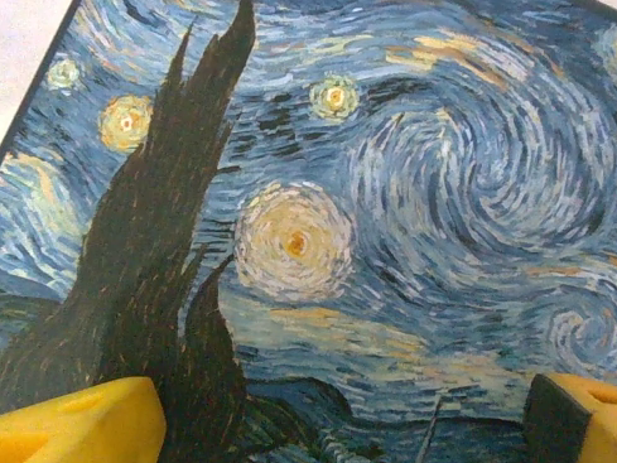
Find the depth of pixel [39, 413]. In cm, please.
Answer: 7.9 centimeters.
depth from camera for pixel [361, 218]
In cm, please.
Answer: 9.2 centimeters.
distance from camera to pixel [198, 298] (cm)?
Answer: 9.3 centimeters.
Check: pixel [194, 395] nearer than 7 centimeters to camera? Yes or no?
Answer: No.
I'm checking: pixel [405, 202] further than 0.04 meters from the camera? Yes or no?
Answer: Yes.
